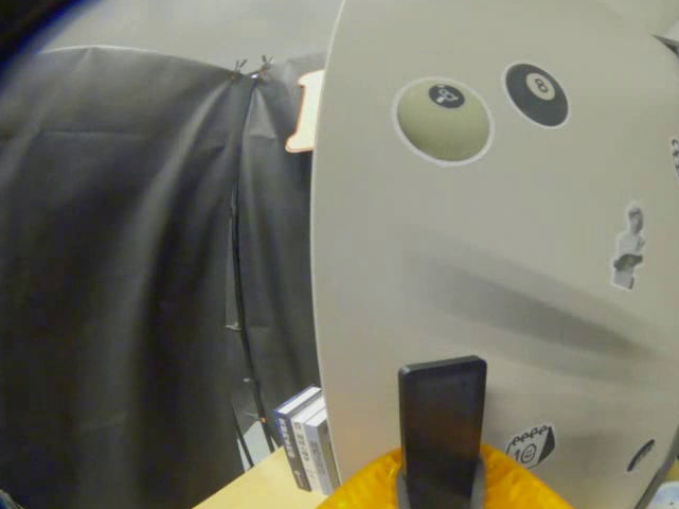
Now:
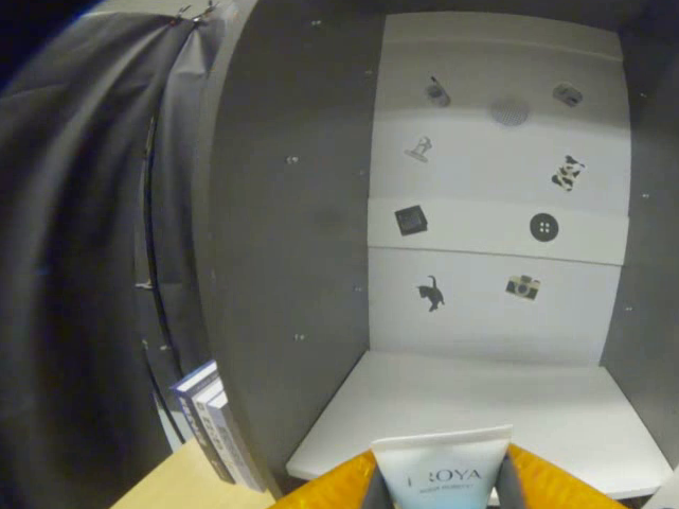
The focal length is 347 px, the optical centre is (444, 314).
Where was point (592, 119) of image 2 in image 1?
hidden
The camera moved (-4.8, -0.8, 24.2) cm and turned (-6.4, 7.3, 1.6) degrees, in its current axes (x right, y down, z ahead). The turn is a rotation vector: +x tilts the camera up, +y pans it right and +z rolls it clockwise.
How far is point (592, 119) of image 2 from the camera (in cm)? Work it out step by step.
In image 1: hidden, so can't triangulate
Depth by eye ≈ 37.0 cm
